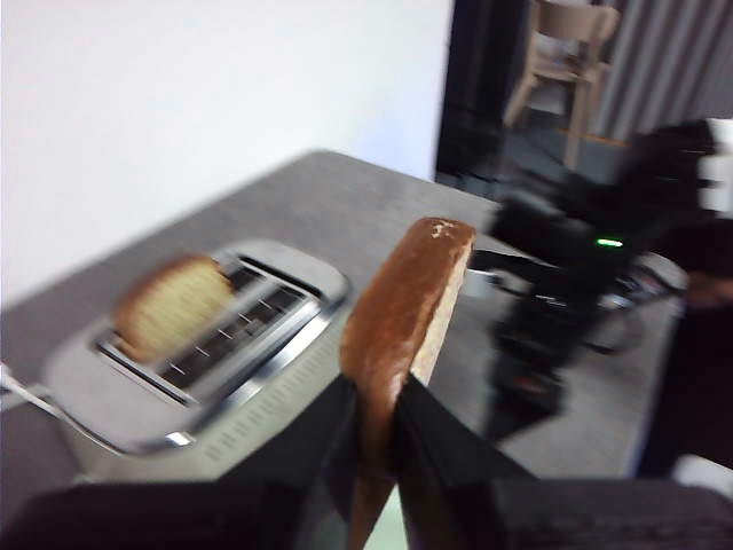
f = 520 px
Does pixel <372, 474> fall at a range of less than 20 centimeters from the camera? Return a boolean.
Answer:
True
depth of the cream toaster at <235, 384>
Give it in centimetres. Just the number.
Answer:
39.6
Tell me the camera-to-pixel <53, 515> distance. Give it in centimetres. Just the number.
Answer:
5.3
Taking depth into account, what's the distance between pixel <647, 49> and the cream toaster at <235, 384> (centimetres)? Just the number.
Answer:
341.4
